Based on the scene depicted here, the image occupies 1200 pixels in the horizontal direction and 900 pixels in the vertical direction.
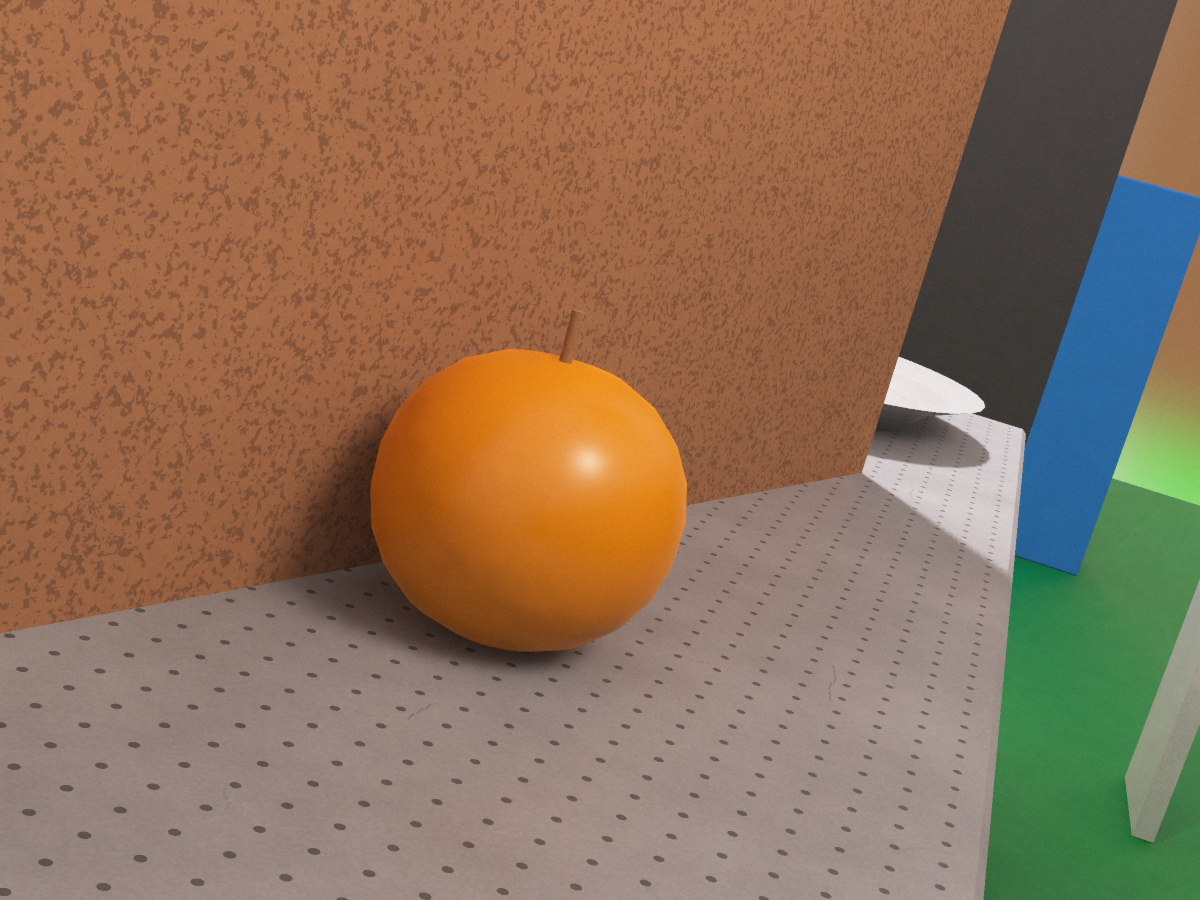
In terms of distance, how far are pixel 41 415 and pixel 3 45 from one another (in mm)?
59

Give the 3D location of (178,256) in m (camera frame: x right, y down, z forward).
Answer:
(-0.070, -0.032, 0.263)

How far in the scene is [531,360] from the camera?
11.79 inches

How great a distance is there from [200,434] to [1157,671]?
117.20 inches

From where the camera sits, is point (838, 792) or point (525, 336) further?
point (525, 336)

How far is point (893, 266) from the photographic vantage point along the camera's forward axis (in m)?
0.499

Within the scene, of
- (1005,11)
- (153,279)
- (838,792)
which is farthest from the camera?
(1005,11)

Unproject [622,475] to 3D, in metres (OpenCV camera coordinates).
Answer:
(0.004, 0.005, 0.286)

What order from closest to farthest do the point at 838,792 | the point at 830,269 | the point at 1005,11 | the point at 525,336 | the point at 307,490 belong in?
the point at 838,792
the point at 307,490
the point at 525,336
the point at 830,269
the point at 1005,11

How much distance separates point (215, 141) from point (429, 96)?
51mm

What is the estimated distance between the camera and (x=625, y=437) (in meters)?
0.290

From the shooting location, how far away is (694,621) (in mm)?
353

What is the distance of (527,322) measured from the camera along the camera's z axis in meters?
0.350

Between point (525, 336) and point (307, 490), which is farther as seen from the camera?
point (525, 336)

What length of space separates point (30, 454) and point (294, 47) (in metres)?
0.080

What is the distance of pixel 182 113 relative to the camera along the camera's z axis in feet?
0.830

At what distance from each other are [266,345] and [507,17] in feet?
0.264

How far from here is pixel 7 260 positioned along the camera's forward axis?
23.6cm

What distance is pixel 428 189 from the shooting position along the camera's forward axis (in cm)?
30.7

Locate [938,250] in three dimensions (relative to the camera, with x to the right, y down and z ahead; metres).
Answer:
(0.194, -0.114, 0.911)

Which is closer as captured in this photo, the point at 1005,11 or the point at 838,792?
the point at 838,792

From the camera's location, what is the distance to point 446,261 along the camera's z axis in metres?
0.320
